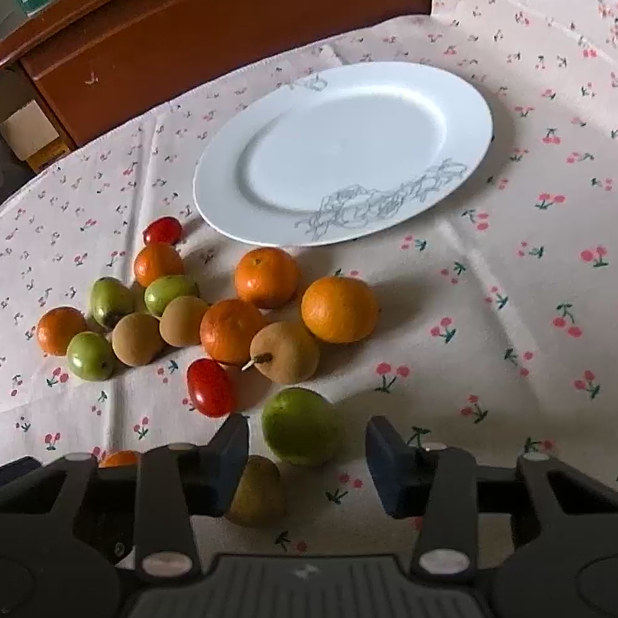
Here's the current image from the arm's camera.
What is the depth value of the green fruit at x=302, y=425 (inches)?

6.6 inches

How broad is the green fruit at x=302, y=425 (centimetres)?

3.0 centimetres

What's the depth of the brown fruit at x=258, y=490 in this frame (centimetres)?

16.4 centimetres

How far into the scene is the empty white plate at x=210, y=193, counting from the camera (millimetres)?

303 millimetres

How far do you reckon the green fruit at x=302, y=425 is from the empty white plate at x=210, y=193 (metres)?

0.193 metres

